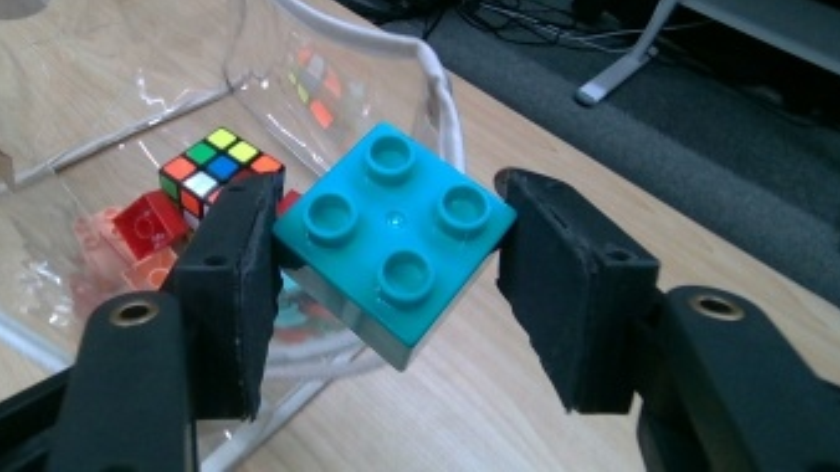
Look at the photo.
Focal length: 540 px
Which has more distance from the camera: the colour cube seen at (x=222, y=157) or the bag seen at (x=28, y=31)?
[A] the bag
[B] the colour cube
[B]

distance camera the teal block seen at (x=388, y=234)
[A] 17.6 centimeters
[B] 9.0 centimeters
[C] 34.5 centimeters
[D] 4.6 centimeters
[B]

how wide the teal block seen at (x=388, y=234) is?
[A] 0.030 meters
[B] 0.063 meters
[A]

